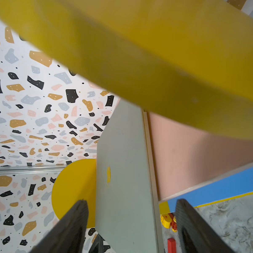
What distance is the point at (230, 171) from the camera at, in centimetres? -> The range from the camera to the point at (230, 171) is 8.3 cm.
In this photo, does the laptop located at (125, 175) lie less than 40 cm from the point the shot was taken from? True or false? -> True.
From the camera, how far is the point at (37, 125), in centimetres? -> The z-distance from the camera to the point at (37, 125) is 55.1 cm.
